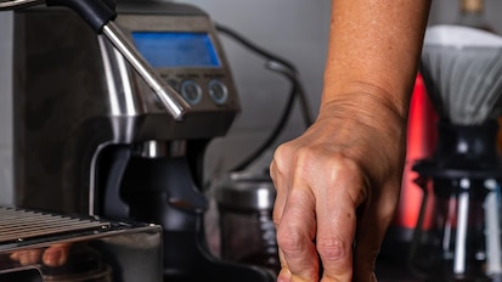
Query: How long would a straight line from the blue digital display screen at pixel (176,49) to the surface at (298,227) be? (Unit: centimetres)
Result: I'd say 35.3 centimetres.
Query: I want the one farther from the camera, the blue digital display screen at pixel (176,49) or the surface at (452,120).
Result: Farther: the surface at (452,120)
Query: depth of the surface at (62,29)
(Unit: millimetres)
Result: Looks like 1340 millimetres.
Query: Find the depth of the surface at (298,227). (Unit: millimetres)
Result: That's 1062 millimetres.
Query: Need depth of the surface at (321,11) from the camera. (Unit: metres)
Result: It's 1.914 metres away.
